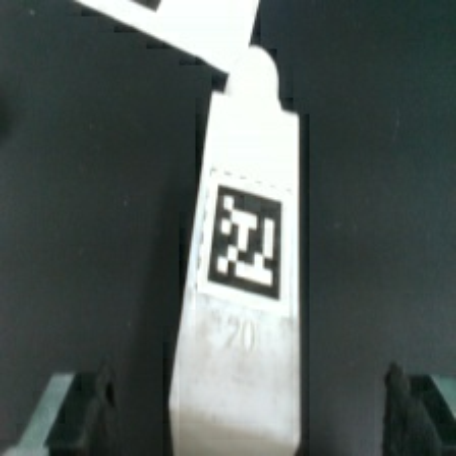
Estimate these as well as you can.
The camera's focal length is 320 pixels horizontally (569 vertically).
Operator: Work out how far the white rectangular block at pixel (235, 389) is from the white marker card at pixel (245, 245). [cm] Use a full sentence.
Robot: From the white rectangular block at pixel (235, 389) to the white marker card at pixel (245, 245) it is 2.4 cm.
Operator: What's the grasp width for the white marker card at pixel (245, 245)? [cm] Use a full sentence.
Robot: The span of the white marker card at pixel (245, 245) from edge to edge is 2.4 cm.
